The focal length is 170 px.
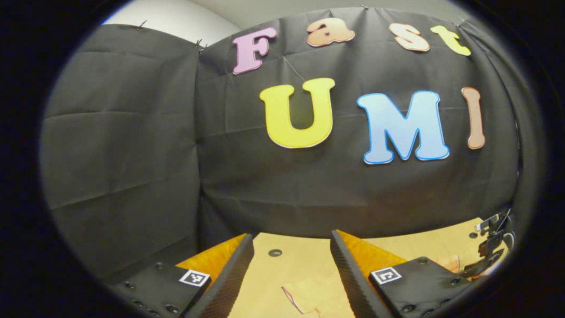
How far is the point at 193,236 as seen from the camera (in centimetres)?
84.6

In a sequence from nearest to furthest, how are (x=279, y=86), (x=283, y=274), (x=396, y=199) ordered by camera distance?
(x=283, y=274) → (x=396, y=199) → (x=279, y=86)

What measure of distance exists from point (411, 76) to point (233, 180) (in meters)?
1.049

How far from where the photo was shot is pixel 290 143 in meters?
0.741

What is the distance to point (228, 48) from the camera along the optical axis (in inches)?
35.52

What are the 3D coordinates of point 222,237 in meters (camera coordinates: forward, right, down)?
(0.930, -0.387, 0.569)

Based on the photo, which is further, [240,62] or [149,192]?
[240,62]

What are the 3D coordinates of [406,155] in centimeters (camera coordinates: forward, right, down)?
(54.6, 49.5, -1.7)

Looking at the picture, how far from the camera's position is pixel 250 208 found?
838 mm

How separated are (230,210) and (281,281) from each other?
0.556m

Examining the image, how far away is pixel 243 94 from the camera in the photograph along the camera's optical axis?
844mm

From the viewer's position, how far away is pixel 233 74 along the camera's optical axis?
0.874m

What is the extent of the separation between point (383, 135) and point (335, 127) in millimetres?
203

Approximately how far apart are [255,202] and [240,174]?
0.595 feet

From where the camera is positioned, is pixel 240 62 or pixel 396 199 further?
pixel 240 62

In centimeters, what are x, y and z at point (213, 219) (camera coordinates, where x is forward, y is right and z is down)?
(94.8, -43.7, 43.4)

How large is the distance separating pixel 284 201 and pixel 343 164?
0.327 metres

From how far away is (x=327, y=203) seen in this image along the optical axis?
689 millimetres

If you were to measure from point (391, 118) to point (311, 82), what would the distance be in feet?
1.304

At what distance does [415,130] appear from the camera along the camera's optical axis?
1.701 feet

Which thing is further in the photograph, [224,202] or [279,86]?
[224,202]

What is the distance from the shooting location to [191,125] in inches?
38.91

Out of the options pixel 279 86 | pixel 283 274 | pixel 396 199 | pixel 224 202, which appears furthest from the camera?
pixel 224 202
